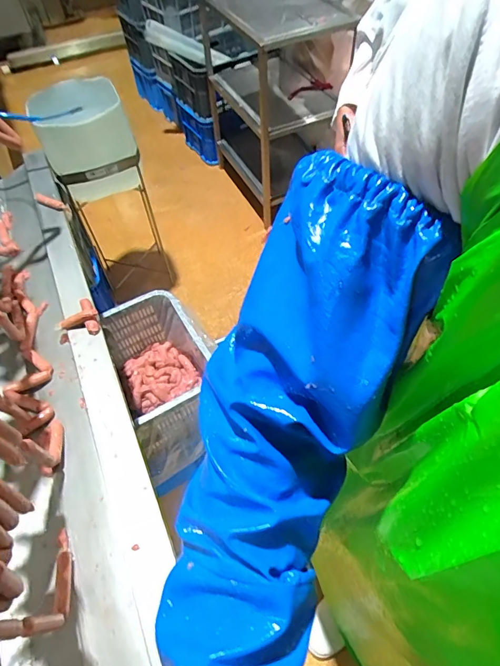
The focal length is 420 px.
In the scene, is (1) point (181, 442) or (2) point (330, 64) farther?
(2) point (330, 64)

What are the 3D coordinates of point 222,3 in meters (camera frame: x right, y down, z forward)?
(-0.148, -1.797, 2.288)

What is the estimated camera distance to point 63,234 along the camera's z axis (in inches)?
43.68

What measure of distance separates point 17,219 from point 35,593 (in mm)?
1038

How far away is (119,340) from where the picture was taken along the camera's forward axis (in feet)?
4.043

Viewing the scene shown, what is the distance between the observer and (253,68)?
7.244ft

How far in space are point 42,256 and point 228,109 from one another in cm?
163.3

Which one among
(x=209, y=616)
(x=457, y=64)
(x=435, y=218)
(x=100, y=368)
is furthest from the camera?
(x=100, y=368)

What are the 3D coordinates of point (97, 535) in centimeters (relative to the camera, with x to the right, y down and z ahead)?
(-26.0, 34.6, 71.5)

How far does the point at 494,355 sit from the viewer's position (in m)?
0.198

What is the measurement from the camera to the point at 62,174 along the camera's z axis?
1338mm

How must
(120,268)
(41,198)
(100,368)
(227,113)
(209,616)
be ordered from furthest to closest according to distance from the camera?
(227,113), (120,268), (41,198), (100,368), (209,616)

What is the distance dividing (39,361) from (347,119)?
0.854 metres

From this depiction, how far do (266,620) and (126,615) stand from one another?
491mm

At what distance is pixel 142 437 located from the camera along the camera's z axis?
1.004 m

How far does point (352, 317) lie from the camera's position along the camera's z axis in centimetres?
21.8

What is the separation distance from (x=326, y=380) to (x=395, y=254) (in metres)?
0.075

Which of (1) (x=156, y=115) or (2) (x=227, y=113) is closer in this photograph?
(2) (x=227, y=113)

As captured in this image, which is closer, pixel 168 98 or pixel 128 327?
pixel 128 327

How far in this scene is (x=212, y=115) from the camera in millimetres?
2221

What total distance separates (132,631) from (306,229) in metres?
0.664

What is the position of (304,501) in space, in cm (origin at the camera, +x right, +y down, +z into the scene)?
(3.7, 11.5, 28.6)

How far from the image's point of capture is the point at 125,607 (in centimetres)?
63.4
